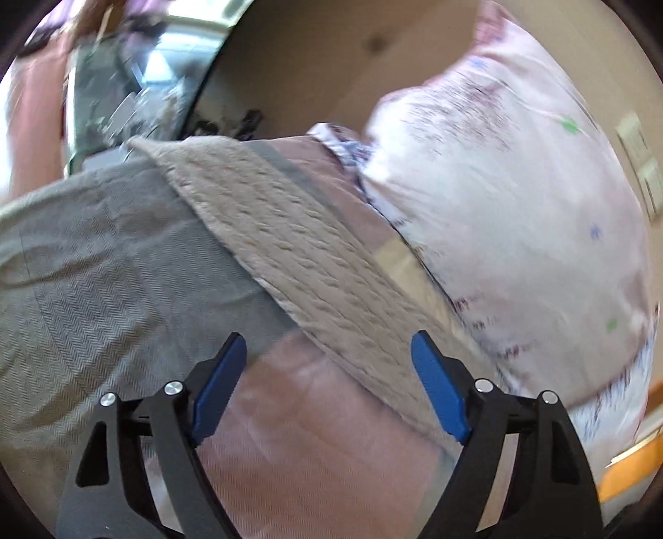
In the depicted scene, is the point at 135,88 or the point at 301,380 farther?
the point at 135,88

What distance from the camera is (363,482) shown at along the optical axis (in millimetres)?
167

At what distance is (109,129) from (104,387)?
1.066 meters

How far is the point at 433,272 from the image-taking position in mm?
330

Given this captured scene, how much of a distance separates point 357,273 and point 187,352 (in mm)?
169

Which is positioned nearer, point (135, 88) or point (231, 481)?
point (231, 481)

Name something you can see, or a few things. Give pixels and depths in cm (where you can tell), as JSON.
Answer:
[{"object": "floral pillow", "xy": [518, 216], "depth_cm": 26.6}, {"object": "wall switch", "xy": [639, 163]}, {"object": "patchwork cover", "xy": [315, 435], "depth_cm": 16.7}]

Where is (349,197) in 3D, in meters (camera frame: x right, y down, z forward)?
(0.019, -0.093, 0.319)

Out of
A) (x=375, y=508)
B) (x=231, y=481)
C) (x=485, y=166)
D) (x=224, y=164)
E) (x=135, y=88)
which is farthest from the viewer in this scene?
(x=135, y=88)

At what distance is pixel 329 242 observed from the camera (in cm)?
25.4

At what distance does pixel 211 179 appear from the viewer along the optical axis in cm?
20.2

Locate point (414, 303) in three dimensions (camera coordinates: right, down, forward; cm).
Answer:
(8.7, 2.6, 29.6)

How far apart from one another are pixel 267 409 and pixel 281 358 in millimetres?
37

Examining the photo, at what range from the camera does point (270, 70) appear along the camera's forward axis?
0.596 m

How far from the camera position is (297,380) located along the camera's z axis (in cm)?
18.1

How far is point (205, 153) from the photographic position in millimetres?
213

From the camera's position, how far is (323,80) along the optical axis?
556 mm

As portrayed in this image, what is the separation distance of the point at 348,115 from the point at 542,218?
481mm
